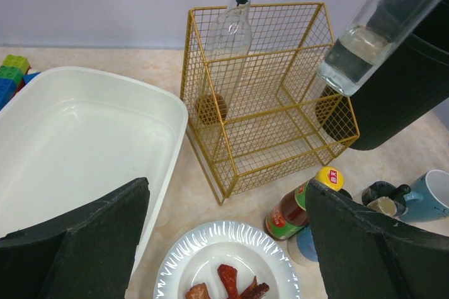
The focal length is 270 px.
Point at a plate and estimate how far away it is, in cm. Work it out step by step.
Pixel: (249, 242)
Opposite edges: (163, 261), (290, 261)
Apparent size = 290 - 163 = 127 px
Real size ≈ 19.1 cm
Distance = focal length · real size / apparent size = 270 · 19.1 / 127 = 40.6 cm
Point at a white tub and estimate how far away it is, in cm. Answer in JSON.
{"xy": [60, 139], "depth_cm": 49.0}
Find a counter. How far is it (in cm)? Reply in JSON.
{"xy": [193, 201], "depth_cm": 48.1}
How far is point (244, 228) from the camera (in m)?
0.430
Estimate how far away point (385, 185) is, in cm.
43.8
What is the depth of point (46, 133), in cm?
48.5
